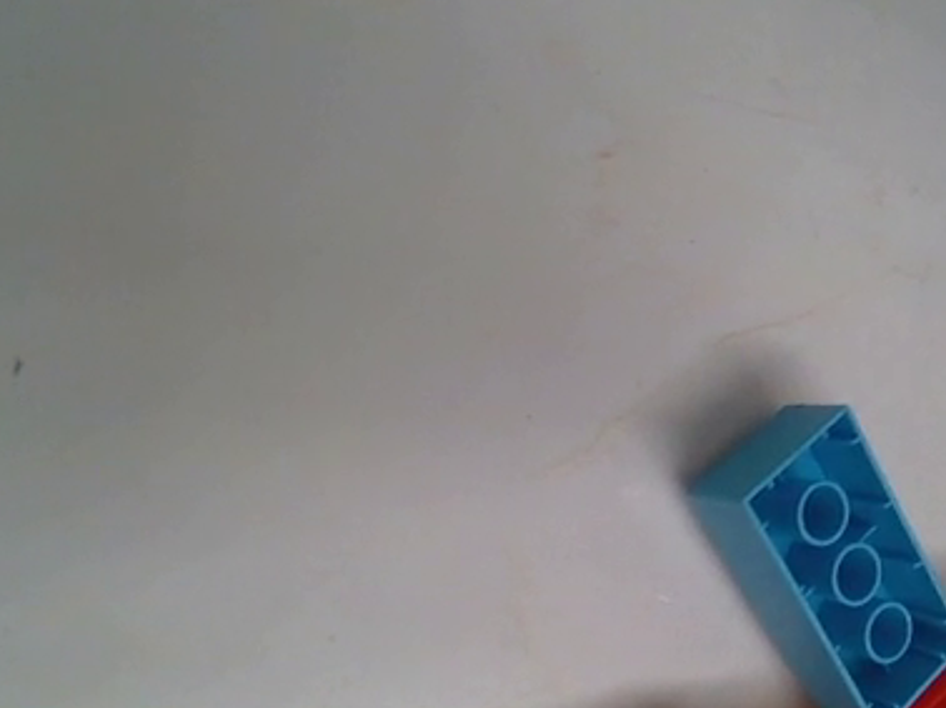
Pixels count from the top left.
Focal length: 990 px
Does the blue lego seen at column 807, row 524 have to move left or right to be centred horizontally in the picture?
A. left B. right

A

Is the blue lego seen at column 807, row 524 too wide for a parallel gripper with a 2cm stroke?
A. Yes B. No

A

